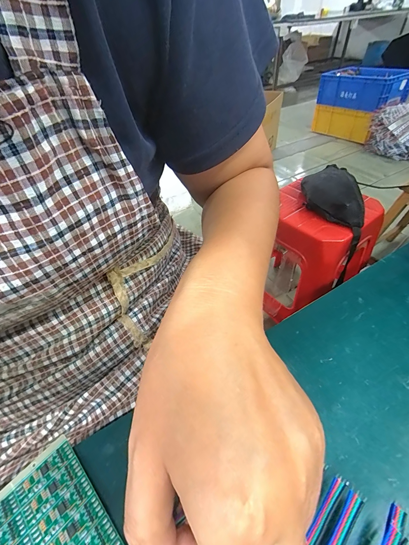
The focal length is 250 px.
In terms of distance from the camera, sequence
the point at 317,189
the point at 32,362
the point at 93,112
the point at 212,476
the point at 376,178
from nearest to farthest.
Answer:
1. the point at 212,476
2. the point at 93,112
3. the point at 32,362
4. the point at 317,189
5. the point at 376,178

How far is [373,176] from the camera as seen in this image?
1928 millimetres

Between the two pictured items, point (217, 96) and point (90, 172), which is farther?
point (217, 96)

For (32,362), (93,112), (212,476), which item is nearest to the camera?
(212,476)

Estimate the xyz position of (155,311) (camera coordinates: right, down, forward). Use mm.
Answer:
(-51, 40, 258)

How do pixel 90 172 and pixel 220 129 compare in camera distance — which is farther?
pixel 220 129

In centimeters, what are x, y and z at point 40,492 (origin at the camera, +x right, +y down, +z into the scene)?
(-9.2, 12.4, 14.1)

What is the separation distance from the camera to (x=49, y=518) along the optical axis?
0.437ft

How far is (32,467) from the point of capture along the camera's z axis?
149 mm

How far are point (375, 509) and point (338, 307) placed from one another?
5.12 inches

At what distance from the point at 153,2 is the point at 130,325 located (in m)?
0.21

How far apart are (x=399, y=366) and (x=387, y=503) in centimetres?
8.4

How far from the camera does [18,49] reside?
10.3 cm

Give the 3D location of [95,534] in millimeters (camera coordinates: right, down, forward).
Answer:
(-56, 134, 127)

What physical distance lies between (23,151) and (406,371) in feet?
0.86

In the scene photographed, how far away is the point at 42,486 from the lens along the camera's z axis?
0.467 ft

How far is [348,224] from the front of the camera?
634 mm

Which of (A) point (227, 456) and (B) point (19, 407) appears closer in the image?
(A) point (227, 456)

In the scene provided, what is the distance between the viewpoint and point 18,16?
10.1 cm

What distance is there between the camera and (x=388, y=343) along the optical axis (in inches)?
7.52

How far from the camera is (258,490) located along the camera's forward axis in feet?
0.27

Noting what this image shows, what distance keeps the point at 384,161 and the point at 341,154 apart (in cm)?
36.5

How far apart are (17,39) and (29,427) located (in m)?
0.27
